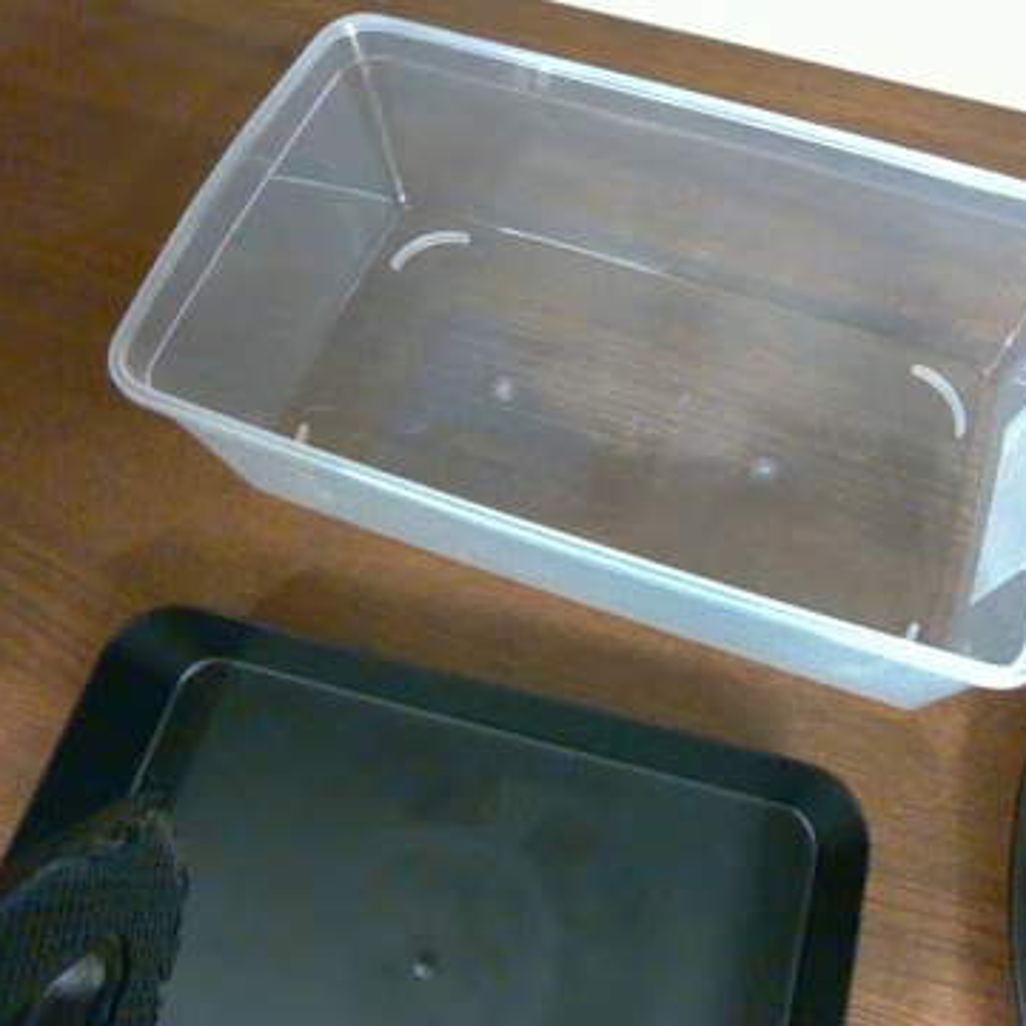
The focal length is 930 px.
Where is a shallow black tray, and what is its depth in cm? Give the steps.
Pixel: (483, 853)
Opposite edges: (44, 782), (849, 983)
Apparent span = sqrt((849 - 44)^2 + (983 - 782)^2) = 830 px
True span: about 27.5 cm
Distance from the camera = focal length * true span / apparent span = 930 * 27.5 / 830 = 30.8 cm
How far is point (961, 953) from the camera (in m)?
0.320
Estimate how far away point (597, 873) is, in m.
0.328
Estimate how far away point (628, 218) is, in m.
0.417
